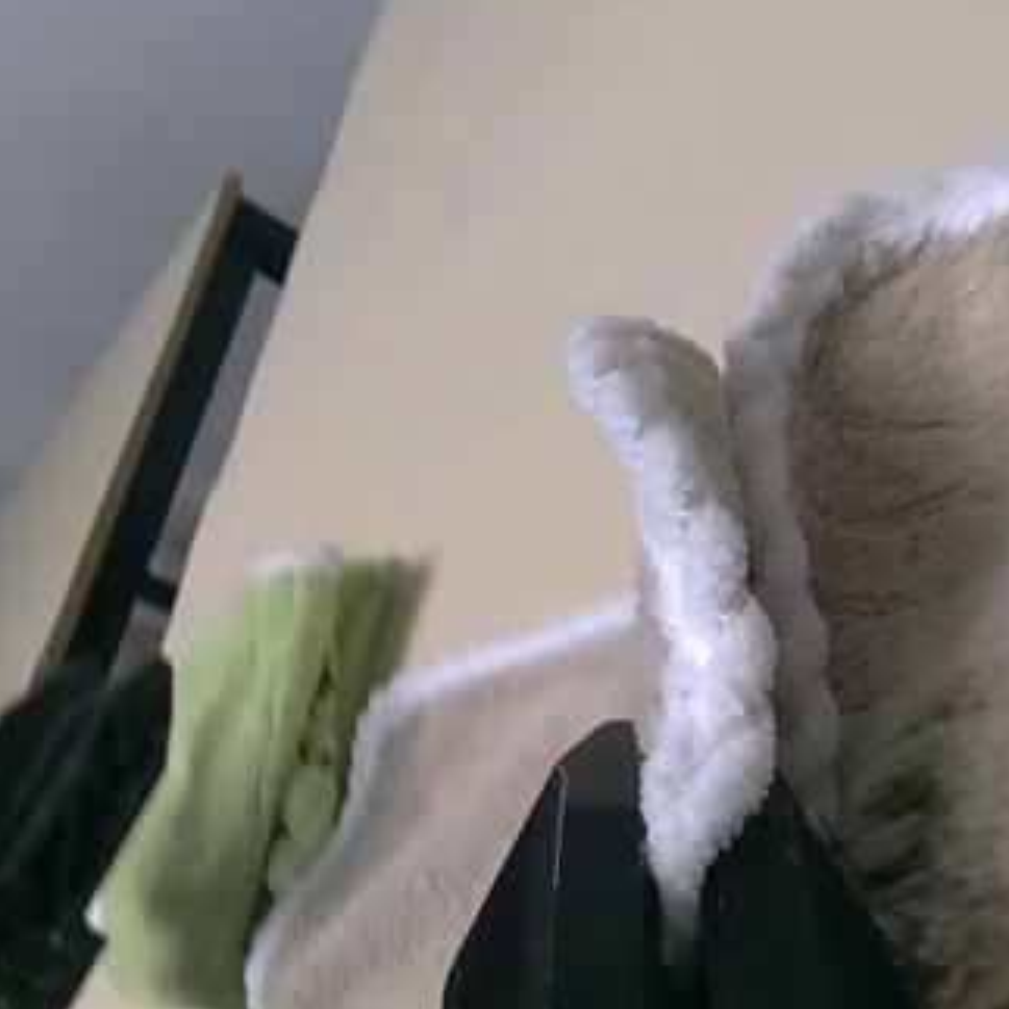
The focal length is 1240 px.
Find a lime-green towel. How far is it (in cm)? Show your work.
Position in the image: (242, 813)
Endpoints: (156, 1004), (327, 554)
Span in the image = √((327 - 156)² + (1004 - 554)²) = 481 px
Actual span ≈ 15.1 cm
Distance from the camera = focal length × actual span / span in the image = 1240 × 15.1 / 481 = 38.9 cm
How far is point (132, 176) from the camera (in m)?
1.71
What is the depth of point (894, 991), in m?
0.09
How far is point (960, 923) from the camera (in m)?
0.12
